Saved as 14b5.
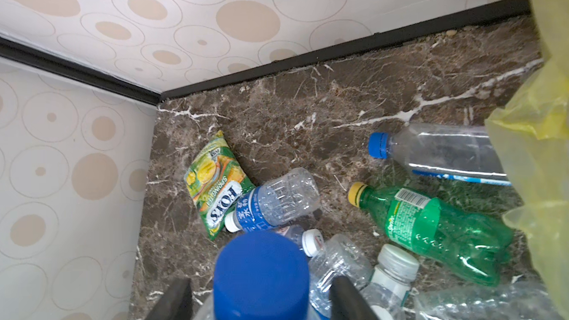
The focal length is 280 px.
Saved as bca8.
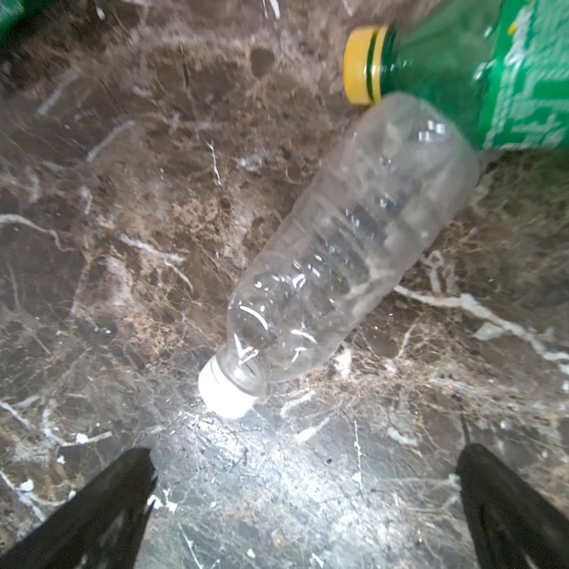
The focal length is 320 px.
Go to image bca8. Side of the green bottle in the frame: right.
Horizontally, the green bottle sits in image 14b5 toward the right.
